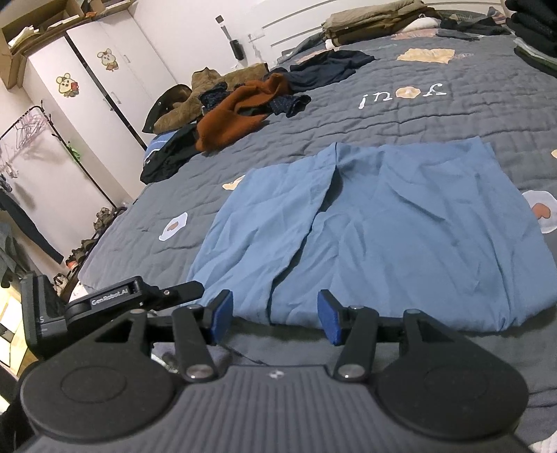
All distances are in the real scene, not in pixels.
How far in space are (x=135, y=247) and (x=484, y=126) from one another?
2.253 ft

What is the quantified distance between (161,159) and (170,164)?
0.222 feet

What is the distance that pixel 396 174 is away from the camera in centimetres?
25.7

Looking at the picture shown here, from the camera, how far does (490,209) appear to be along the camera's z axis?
0.568ft

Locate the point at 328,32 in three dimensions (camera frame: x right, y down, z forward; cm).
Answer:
(29.4, -113.7, 111.1)

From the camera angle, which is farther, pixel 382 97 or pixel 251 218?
pixel 382 97

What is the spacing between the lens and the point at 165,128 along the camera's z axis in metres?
1.004

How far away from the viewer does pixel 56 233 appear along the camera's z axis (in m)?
1.613

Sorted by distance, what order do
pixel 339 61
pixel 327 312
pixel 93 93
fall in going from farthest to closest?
pixel 93 93 → pixel 339 61 → pixel 327 312

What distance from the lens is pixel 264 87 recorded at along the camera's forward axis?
2.337ft

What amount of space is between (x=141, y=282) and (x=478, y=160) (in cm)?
36.6

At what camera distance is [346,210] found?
0.890ft

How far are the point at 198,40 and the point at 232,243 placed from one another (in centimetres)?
229.5

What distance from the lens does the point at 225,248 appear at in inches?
12.41

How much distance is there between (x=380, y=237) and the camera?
22.4 centimetres

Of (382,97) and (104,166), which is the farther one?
(104,166)

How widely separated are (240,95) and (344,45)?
0.881m

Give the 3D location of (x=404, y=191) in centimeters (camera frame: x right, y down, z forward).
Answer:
(13.0, -4.3, 23.8)

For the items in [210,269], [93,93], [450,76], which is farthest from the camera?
[93,93]

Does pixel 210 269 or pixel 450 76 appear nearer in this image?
pixel 210 269

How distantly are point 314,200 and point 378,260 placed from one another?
104mm

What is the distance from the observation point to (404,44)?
75.1 cm

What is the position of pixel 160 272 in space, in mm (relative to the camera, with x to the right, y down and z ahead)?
(-189, 63, 390)
